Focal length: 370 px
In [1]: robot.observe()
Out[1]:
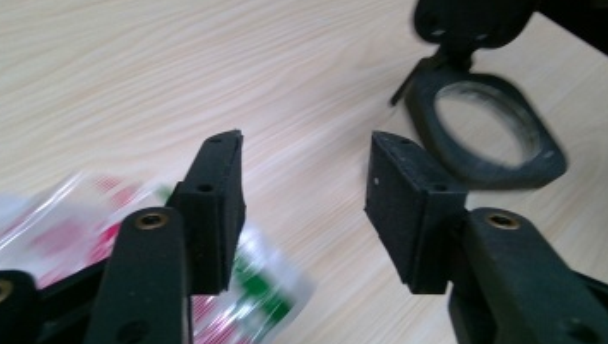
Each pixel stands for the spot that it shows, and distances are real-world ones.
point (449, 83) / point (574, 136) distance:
8 inches
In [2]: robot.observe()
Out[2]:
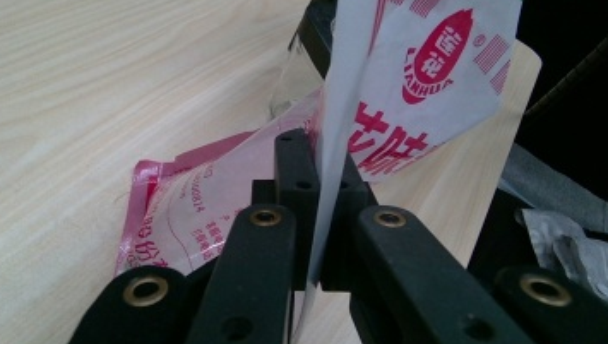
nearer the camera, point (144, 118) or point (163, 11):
point (144, 118)
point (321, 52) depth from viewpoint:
8 inches
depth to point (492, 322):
2 inches
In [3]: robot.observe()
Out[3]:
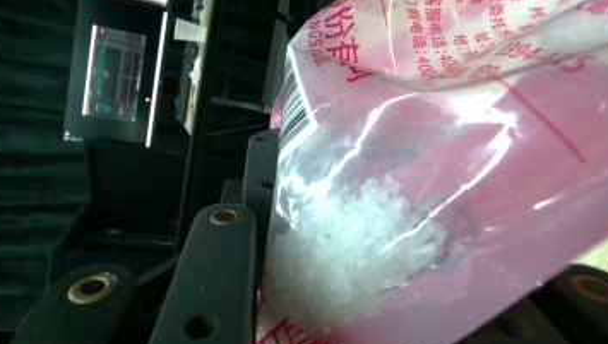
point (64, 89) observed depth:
67 inches
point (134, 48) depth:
59 inches
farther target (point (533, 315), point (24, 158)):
point (24, 158)
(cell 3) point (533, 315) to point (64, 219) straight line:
84 inches
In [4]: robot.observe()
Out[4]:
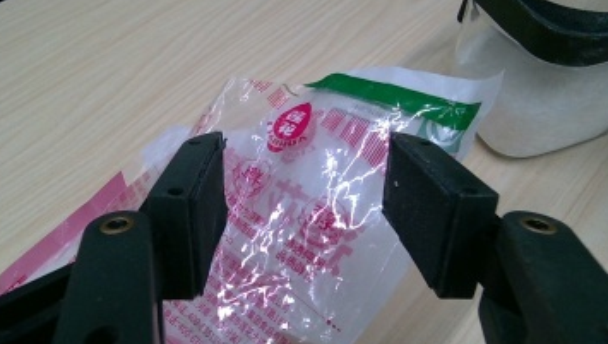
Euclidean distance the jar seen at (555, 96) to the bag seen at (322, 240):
5 inches
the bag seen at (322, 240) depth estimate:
6 inches
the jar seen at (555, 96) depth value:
7 inches
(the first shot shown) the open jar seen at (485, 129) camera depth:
13 inches
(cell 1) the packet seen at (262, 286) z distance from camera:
6 inches
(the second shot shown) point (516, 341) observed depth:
2 inches
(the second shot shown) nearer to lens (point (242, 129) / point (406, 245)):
point (406, 245)
